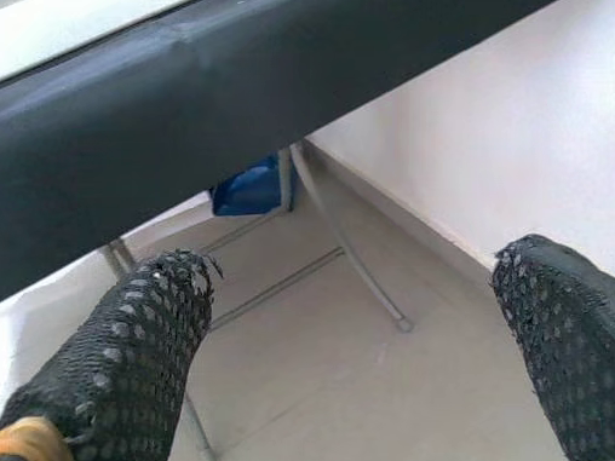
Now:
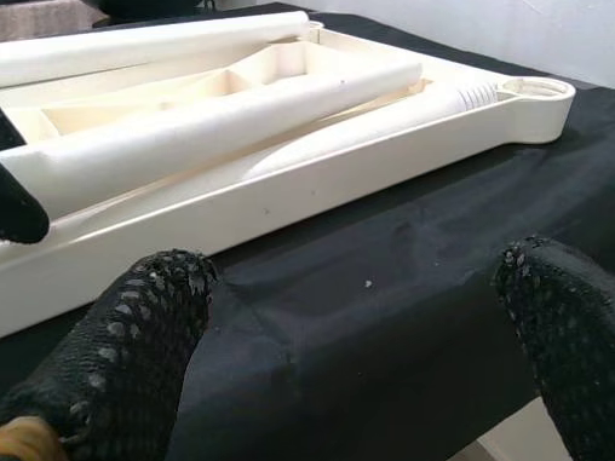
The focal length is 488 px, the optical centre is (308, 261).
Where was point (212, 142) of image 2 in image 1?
out of view
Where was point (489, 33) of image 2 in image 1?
out of view
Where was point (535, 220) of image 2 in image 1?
out of view
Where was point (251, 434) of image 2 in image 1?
[145, 72]
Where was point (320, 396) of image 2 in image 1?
[188, 53]
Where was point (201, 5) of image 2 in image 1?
out of view
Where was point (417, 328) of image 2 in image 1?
[254, 13]
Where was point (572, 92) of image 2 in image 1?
out of view
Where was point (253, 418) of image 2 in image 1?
[146, 64]
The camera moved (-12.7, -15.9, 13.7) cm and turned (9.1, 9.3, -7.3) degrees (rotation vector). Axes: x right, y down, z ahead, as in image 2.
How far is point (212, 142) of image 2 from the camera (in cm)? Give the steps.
Match in image 1: out of view, so can't triangulate
Depth by eye: about 24.8 cm
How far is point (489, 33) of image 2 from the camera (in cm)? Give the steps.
Match in image 1: out of view, so can't triangulate
Depth by eye: about 53.8 cm
